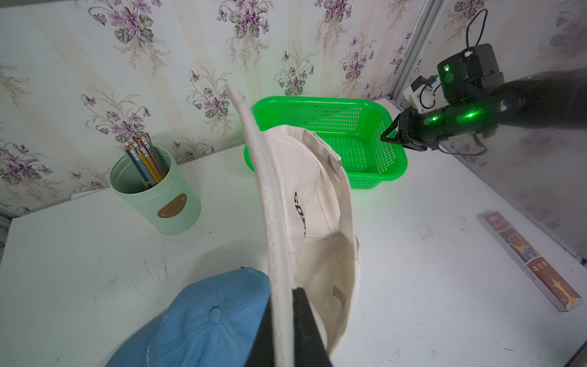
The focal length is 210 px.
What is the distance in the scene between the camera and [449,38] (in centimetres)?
61.6

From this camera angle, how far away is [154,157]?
38.2 cm

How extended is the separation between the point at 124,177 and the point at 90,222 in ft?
0.667

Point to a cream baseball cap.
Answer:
(317, 206)

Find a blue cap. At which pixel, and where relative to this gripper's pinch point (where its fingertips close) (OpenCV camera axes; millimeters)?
[203,320], offset (-115, 125, 180)

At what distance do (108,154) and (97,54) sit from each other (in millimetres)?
219

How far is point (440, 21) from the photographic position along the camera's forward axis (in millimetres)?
622

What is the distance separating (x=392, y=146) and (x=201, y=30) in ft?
1.613

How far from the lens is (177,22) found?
1.314ft

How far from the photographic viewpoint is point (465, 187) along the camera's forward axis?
552mm

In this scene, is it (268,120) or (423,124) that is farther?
(268,120)

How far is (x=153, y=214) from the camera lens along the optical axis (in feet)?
1.265

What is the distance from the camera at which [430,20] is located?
62.6cm

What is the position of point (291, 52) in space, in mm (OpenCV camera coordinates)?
(4, -316, 540)

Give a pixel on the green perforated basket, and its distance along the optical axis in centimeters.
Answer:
(317,114), 61.9 centimeters

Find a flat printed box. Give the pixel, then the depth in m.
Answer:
(533, 263), 0.435 m

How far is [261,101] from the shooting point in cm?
57.6

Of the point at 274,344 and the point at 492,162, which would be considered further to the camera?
the point at 492,162

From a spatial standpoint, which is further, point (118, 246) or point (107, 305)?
point (118, 246)

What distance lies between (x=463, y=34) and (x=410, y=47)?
0.472 ft

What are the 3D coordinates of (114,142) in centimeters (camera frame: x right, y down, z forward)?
(-42.0, -8.6, 49.5)
